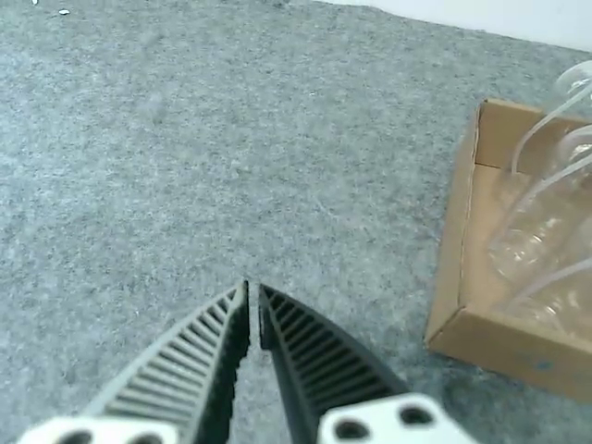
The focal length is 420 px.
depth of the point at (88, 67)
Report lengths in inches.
12.5 in.
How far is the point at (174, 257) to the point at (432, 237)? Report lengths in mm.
148 mm.
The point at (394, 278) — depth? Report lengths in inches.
8.9 in.
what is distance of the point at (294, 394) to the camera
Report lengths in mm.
90 mm.
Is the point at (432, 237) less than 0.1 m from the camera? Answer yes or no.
No.
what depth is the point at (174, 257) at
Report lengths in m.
0.237 m.
